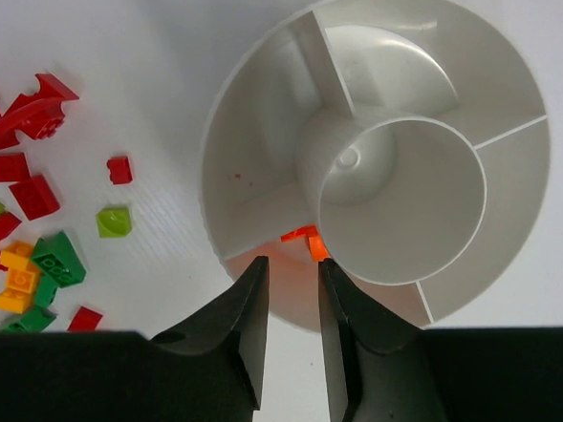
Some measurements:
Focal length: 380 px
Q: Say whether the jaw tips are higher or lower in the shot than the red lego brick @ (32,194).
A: In the shot, the jaw tips appear lower than the red lego brick @ (32,194).
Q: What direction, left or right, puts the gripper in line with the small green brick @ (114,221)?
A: Left for the small green brick @ (114,221).
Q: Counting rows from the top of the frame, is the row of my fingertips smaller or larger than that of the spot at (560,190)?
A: The row number is larger for the fingertips.
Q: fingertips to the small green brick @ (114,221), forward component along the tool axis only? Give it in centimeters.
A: 6.8cm along the approach axis.
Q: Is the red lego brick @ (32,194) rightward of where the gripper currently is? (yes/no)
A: No.
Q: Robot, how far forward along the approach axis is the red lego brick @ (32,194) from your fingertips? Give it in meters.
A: Estimated 0.074m.
